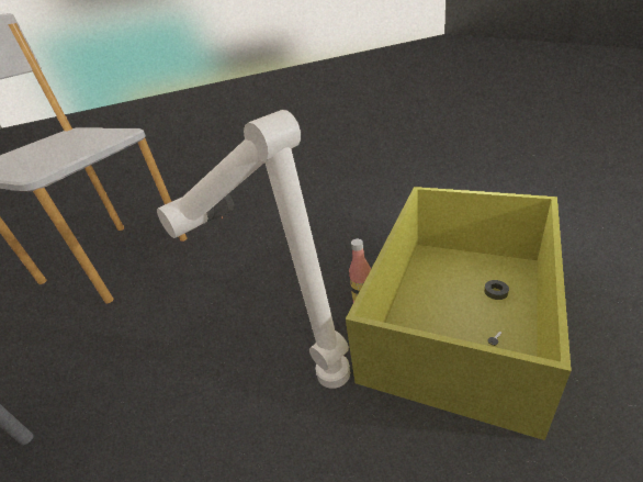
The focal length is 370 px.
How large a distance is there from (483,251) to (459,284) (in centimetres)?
18.1

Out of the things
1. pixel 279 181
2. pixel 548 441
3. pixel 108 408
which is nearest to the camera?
pixel 279 181

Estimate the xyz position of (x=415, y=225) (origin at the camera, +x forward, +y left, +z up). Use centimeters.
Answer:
(123.1, -31.1, 5.1)

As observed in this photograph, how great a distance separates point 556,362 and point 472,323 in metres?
0.368

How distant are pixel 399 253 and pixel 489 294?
276 mm

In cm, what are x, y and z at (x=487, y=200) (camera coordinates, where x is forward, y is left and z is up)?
(110.9, -49.7, 12.1)

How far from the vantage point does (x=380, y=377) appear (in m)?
0.836

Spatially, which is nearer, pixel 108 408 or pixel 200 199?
pixel 200 199

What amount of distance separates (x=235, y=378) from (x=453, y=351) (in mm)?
556

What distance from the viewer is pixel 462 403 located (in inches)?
30.21

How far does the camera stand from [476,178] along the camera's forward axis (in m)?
1.650

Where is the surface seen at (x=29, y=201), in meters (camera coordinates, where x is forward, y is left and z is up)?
(2.183, 1.680, 0.227)

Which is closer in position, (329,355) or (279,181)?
(279,181)

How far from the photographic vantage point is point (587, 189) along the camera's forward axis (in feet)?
4.750

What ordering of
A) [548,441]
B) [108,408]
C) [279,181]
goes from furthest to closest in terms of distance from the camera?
[108,408] > [548,441] > [279,181]

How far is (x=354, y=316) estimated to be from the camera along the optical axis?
2.535ft

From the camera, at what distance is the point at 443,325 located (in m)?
0.994

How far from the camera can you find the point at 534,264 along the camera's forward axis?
1.139 m

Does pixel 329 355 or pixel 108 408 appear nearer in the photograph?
pixel 329 355

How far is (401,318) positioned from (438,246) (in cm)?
35.8

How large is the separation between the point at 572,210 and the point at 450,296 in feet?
2.177

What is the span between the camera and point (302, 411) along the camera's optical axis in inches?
33.63

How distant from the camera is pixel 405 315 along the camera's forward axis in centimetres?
104.3
